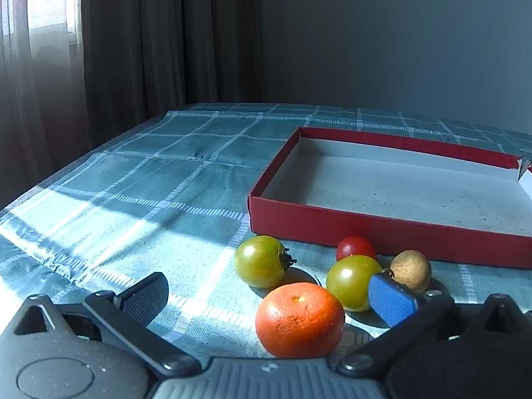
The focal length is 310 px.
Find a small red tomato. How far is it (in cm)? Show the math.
Location: (353, 244)
Opposite edges: (336, 249), (374, 247)
Apparent size = sqrt((374 - 336)**2 + (249 - 247)**2) = 38 px
Physical size ~ 2.6 cm
Depth = focal length * physical size / apparent size = 310 * 2.6 / 38 = 21.2 cm
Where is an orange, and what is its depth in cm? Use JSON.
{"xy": [300, 318], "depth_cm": 13.2}
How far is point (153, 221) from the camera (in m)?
0.259
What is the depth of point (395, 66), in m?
1.039
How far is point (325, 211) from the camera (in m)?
0.206
